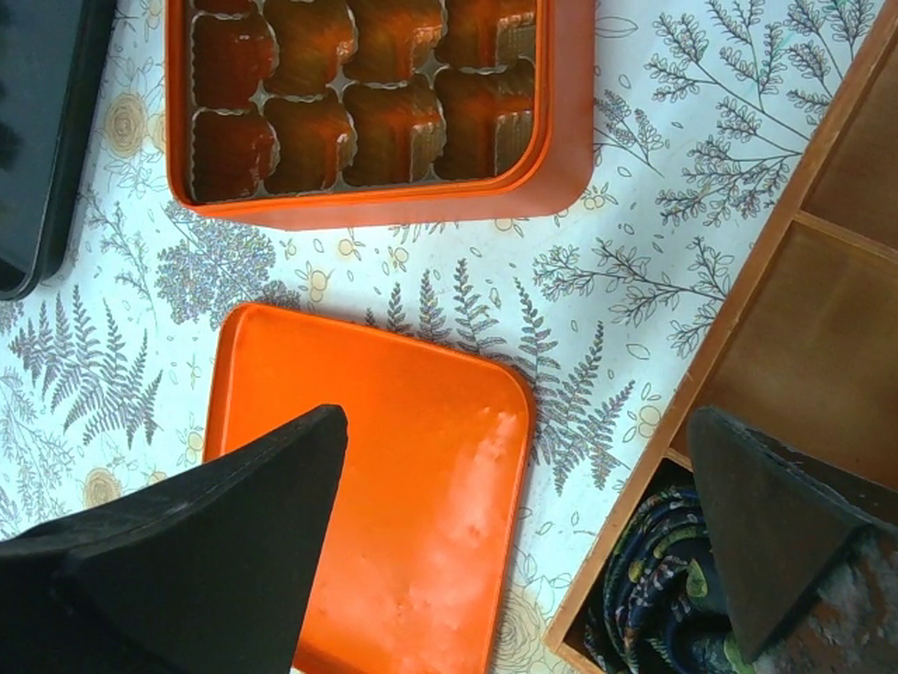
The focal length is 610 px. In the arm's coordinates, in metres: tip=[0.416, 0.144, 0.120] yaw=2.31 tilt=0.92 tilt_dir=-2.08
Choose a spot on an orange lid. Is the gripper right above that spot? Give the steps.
Orange lid: at (403, 607)
Where the gripper would land: (625, 381)
Error right in the image ~ -0.111 m
Error up in the image ~ -0.115 m
Image right, in the arm's axes = (cos(yaw), sin(yaw)) = (cos(2.31), sin(2.31)) = (-0.674, 0.739)
Image up, in the arm's axes = (-sin(yaw), cos(yaw)) = (-0.739, -0.674)
Move = error right * image right + error up * image up = -0.111 * (-0.674, 0.739) + (-0.115) * (-0.739, -0.674) = (0.160, -0.005) m
New position = tip + move = (0.416, 0.144) + (0.160, -0.005) = (0.576, 0.139) m
Length of the move = sqrt(0.160**2 + (-0.005)**2) = 0.160 m
Lined up (within 0.02 m)? 0.160 >= 0.02, so no
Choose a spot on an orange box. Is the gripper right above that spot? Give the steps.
Orange box: at (540, 186)
Where the gripper would land: (625, 381)
Error right in the image ~ -0.021 m
Error up in the image ~ 0.075 m
Image right, in the arm's axes = (cos(yaw), sin(yaw)) = (cos(2.31), sin(2.31)) = (-0.674, 0.739)
Image up, in the arm's axes = (-sin(yaw), cos(yaw)) = (-0.739, -0.674)
Move = error right * image right + error up * image up = -0.021 * (-0.674, 0.739) + 0.075 * (-0.739, -0.674) = (-0.041, -0.066) m
New position = tip + move = (0.416, 0.144) + (-0.041, -0.066) = (0.375, 0.078) m
Length of the move = sqrt((-0.041)**2 + (-0.066)**2) = 0.078 m
Lined up (within 0.02 m)? 0.078 >= 0.02, so no
